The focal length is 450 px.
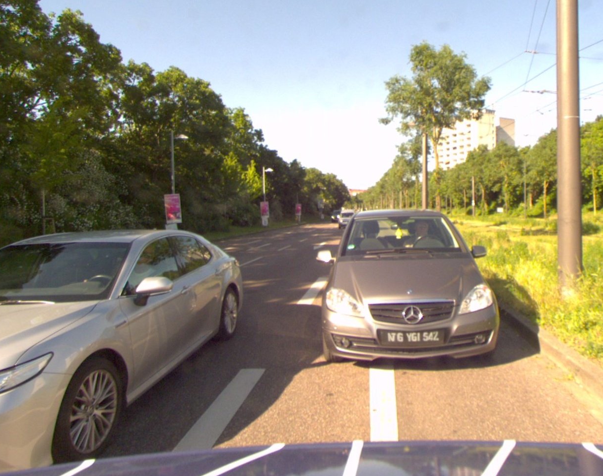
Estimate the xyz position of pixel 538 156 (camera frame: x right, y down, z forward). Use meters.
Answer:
(20.00, -6.78, 35.02)

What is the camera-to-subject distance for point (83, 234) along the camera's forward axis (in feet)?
70.8

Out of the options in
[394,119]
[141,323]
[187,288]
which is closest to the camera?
[141,323]

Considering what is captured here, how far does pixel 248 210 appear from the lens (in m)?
48.7

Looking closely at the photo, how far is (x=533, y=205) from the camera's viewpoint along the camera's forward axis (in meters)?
68.5

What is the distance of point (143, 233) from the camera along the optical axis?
29120 millimetres

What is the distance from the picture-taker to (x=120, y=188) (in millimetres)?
28495

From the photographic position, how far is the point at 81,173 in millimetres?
24795

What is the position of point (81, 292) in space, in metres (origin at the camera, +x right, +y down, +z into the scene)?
(-2.13, 0.53, 4.80)

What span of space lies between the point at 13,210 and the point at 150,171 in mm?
11760

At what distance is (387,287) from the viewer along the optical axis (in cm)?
442

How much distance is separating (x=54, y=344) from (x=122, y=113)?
112ft

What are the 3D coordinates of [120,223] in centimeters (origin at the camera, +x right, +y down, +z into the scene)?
(-875, -76, 2369)

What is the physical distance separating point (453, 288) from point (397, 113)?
16.9 meters

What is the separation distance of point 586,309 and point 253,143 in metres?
55.1

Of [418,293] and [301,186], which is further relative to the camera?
[301,186]

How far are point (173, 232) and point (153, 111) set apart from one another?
26.2 feet

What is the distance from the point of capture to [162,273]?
4.49 metres

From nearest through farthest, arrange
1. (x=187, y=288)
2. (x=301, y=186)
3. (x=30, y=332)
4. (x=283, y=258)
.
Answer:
1. (x=30, y=332)
2. (x=187, y=288)
3. (x=283, y=258)
4. (x=301, y=186)

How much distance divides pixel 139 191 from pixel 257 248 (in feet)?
40.1

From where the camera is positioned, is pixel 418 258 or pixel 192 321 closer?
pixel 192 321

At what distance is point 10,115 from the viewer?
2154 centimetres

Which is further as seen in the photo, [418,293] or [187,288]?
[187,288]
